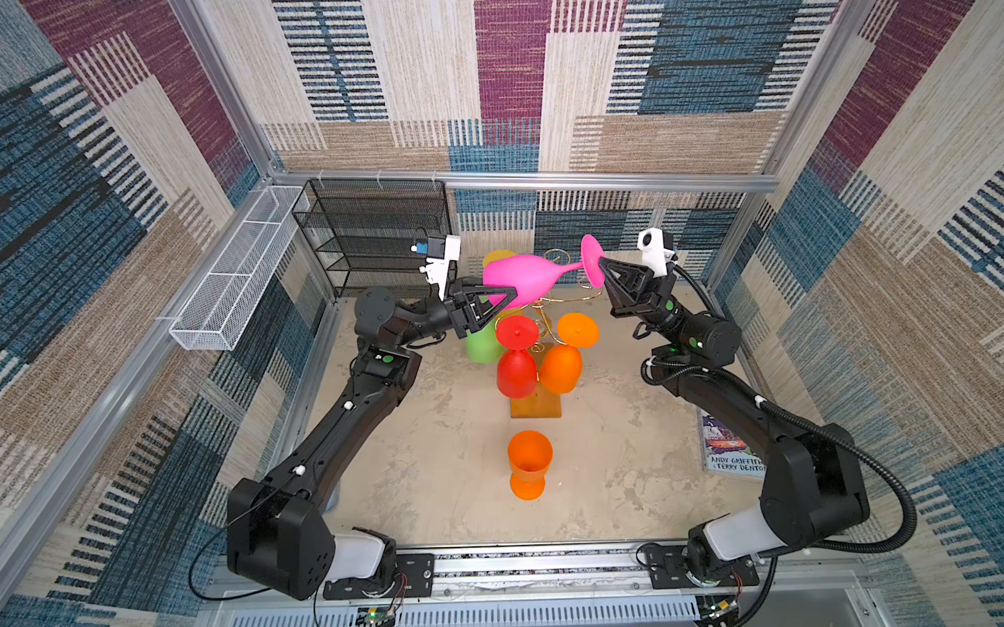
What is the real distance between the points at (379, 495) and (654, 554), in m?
0.570
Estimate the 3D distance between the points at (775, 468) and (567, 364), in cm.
37.1
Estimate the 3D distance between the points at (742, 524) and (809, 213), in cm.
68.7
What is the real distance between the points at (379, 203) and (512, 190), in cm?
34.9
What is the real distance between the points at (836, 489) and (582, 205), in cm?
81.5
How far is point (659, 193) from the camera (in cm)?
104.2
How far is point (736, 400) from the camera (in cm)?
53.7
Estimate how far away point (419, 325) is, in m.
0.585
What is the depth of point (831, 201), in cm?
80.5
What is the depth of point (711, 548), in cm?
64.8
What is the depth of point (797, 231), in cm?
90.3
